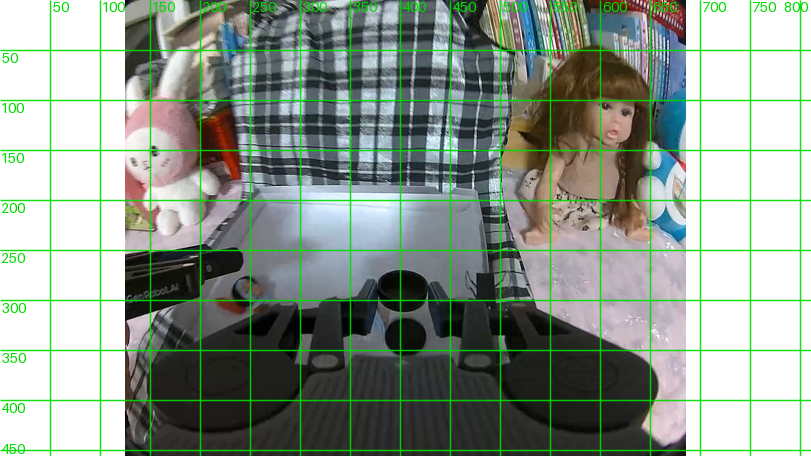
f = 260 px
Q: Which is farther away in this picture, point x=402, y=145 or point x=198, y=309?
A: point x=402, y=145
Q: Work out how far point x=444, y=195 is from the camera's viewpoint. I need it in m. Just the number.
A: 0.308
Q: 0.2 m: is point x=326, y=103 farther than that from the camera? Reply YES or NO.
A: YES
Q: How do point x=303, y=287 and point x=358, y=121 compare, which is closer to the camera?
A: point x=303, y=287
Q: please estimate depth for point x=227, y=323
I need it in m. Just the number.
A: 0.214
